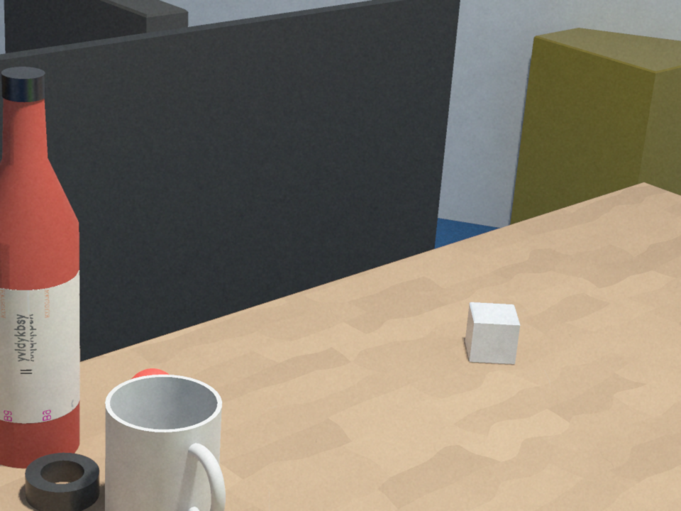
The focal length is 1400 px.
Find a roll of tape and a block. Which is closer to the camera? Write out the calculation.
Roll of tape: pixel (60, 471), depth ~ 104.9 cm
Block: pixel (492, 333), depth ~ 126.8 cm
Comparison: 104.9 < 126.8
Answer: roll of tape
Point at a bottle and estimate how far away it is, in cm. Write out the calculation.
Position in the image: (35, 285)
Edges: (40, 69), (40, 456)
Size in the image = 456 - 69 = 387 px
True size ~ 29.6 cm
Depth = focal length * true size / size in the image = 1400 * 29.6 / 387 = 107.1 cm
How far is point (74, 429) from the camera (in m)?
1.084
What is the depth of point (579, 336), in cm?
134.7
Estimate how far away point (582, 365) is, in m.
1.291
